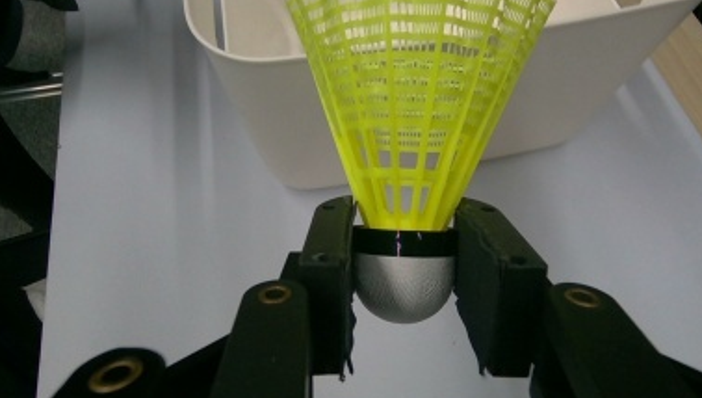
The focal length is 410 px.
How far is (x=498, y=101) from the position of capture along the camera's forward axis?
0.281ft

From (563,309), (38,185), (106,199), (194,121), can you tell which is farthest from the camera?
(38,185)

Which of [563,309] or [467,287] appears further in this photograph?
[467,287]

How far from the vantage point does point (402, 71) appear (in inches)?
3.18

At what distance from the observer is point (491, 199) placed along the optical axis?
0.983 feet

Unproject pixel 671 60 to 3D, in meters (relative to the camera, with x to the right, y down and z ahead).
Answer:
(0.307, -0.133, 0.375)

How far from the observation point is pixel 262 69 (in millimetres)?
170

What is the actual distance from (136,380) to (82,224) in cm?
29.4

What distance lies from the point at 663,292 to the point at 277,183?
0.933ft

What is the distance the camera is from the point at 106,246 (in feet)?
0.955

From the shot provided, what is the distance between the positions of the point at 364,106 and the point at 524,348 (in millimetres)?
56

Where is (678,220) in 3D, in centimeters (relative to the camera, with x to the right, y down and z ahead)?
(24.4, 1.6, 29.1)

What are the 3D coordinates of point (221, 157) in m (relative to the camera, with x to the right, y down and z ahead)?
(-0.101, -0.033, 0.319)

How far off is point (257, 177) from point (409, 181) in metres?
0.238

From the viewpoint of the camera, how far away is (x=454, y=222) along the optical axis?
9.5 centimetres

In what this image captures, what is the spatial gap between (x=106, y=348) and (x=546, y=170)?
33.5 cm

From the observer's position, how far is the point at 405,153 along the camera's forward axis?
86 mm

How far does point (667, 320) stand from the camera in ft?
0.860

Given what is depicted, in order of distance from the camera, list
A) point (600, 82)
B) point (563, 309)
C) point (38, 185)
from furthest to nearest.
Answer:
point (38, 185), point (600, 82), point (563, 309)

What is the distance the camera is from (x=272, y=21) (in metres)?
0.332

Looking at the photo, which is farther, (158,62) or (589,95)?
(158,62)

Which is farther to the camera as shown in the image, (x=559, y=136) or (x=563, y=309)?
(x=559, y=136)

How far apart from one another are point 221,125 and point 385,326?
20.2 centimetres
